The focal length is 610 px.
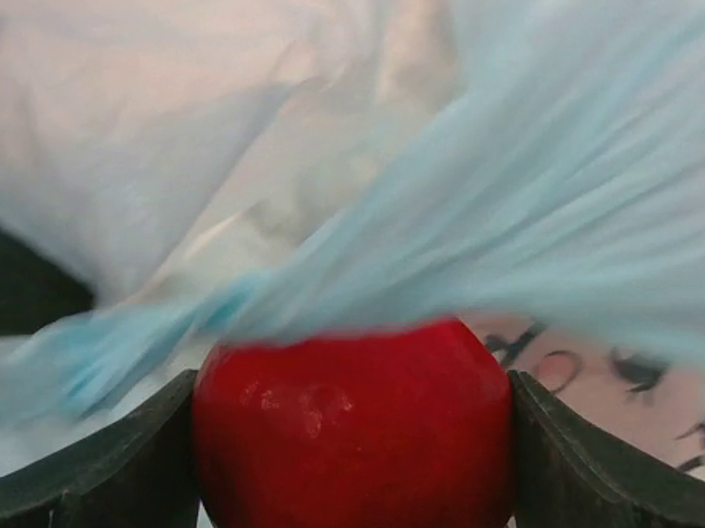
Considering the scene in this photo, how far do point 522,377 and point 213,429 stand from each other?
69mm

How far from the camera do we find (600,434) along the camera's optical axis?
0.098 meters

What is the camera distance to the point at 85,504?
0.082m

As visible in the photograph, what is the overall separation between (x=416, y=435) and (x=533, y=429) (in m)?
0.027

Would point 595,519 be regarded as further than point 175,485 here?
No

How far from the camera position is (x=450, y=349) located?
0.118m

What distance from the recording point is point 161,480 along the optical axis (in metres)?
0.108

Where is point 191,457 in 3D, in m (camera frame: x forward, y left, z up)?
(0.124, 0.033, -0.040)

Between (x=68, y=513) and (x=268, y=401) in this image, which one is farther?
(x=268, y=401)

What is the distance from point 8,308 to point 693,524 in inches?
5.30

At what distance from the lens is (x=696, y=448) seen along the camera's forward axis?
0.665ft

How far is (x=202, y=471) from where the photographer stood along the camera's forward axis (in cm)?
11.9

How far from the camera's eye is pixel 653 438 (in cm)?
20.8

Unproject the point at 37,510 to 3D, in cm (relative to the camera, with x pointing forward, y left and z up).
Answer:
(7.2, 3.7, -2.9)

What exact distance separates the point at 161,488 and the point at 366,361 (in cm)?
4.3

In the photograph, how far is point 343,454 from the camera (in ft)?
0.344

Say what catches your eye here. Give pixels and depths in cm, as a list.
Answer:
- glossy red fruit (354, 460): 10.4 cm
